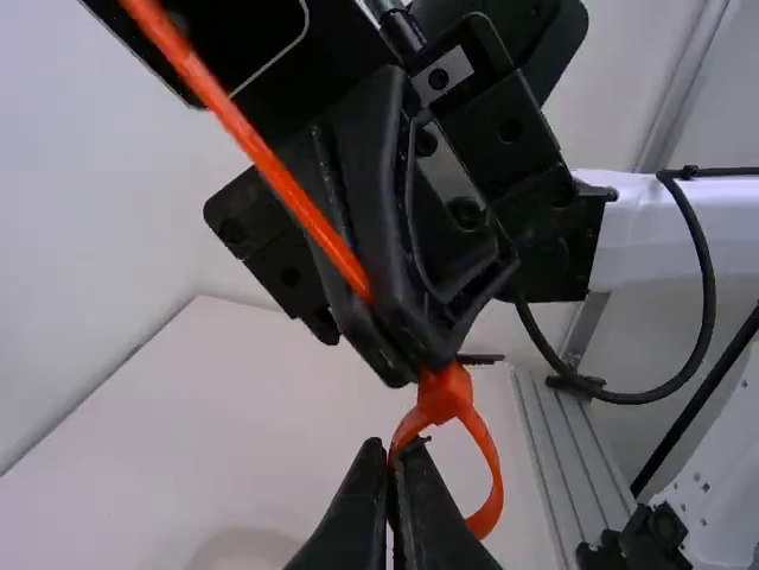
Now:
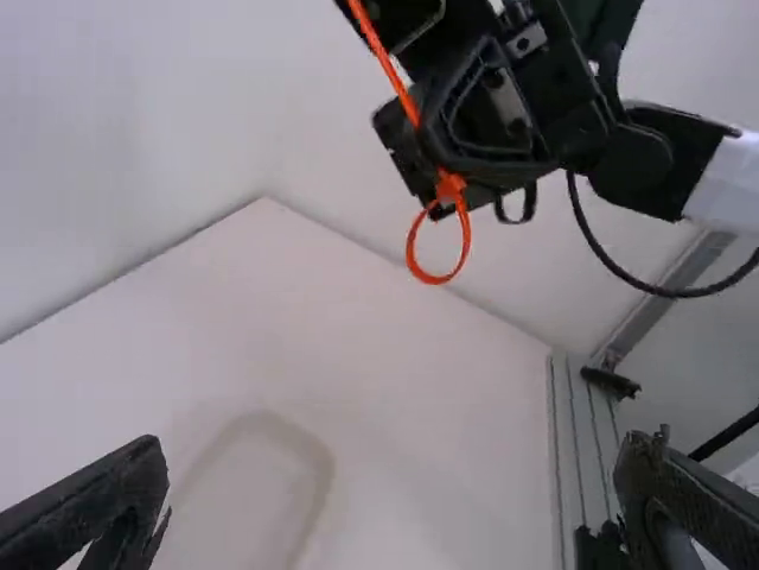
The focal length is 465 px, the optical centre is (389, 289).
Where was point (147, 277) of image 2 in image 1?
[85, 418]
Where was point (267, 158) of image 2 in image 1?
[189, 260]
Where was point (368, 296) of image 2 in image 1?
[320, 369]
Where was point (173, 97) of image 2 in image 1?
[69, 235]
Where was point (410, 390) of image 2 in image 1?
hidden
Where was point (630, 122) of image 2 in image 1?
moved
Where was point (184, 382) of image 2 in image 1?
[141, 522]
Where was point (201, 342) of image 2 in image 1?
[153, 472]
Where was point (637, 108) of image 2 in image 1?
moved
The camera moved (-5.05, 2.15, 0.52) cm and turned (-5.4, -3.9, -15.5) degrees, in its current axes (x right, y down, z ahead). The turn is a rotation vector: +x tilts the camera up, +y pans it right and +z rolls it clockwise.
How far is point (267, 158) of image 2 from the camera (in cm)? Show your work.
Same point in image 1: (189, 260)
Lens distortion: small
Corrected for the turn = (189, 260) rotated by (5.4, 3.9, 15.5) degrees = (243, 170)
Shift in x = 243 - 267 = -24 px
Pixels from centre = 243 - 389 = -146 px
Depth = (focal length × move right - pixels from centre × move ahead) / shift = (465 × (-5.05) - (-146) × 0.52) / (-24) = (-2348.25 - (-75.92)) / (-24) = -2272.33 / (-24) = 94.7 cm
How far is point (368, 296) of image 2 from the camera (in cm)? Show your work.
Same point in image 1: (320, 369)
Lens distortion: small
Corrected for the turn = (320, 369) rotated by (5.4, 3.9, 15.5) degrees = (340, 308)
Shift in x = 340 - 368 = -28 px
Pixels from centre = 340 - 389 = -49 px
Depth = (focal length × move right - pixels from centre × move ahead) / shift = (465 × (-5.05) - (-49) × 0.52) / (-28) = (-2348.25 - (-25.48)) / (-28) = -2322.77 / (-28) = 83.0 cm
